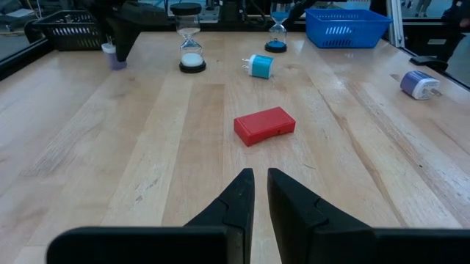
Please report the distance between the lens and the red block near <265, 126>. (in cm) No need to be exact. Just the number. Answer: 26
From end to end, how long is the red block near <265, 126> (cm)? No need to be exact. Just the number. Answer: 6
